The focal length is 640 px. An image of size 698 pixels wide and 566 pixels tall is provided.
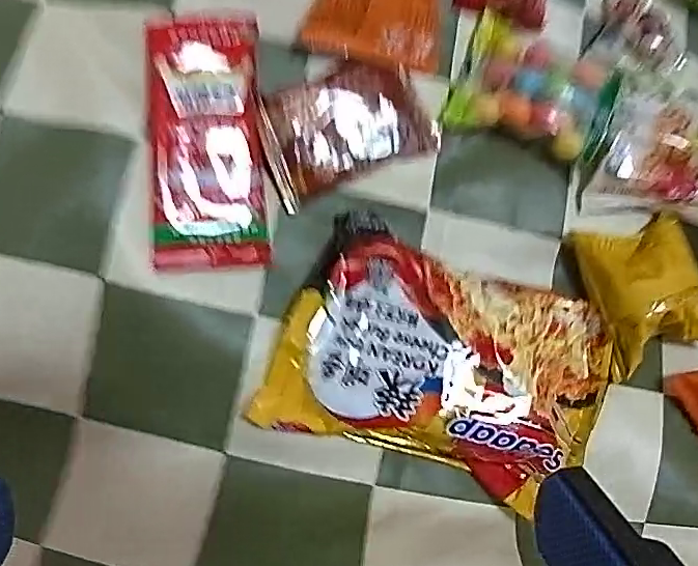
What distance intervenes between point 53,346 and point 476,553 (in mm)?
219

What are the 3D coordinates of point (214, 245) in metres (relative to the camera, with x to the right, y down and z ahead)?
(-0.058, -0.016, 0.272)

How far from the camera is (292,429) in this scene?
0.276m

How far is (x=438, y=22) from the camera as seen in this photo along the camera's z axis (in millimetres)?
289

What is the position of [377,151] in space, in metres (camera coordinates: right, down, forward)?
(0.013, -0.059, 0.285)

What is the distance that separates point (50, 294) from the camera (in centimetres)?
25.7

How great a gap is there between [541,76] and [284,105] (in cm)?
12.9

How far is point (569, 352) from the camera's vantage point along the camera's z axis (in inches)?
11.86

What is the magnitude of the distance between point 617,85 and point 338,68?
5.85 inches

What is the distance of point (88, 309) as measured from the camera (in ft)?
0.853

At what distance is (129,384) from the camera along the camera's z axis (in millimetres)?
263

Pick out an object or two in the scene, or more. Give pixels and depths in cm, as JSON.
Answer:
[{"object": "green-and-cream checkered cloth", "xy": [19, 224], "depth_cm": 25.6}, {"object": "brown packet", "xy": [343, 126], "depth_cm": 28.2}, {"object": "red packet", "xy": [206, 147], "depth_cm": 27.2}, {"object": "yellow noodle packet", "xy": [434, 361], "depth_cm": 28.6}]

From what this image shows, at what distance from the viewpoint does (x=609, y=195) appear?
302 mm

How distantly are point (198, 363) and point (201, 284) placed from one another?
0.113ft

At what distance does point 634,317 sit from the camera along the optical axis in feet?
0.979
